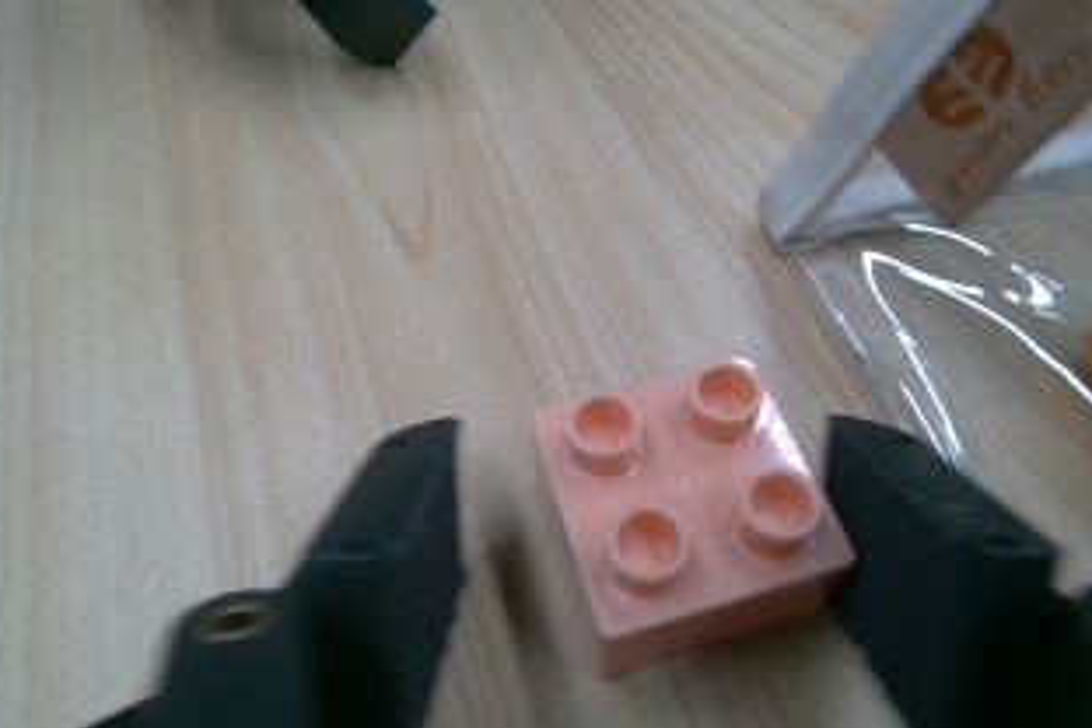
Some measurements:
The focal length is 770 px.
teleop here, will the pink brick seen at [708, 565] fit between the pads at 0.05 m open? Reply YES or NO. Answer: YES
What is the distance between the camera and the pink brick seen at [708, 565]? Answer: From the viewpoint of this photo, the pink brick seen at [708, 565] is 3.4 in away.
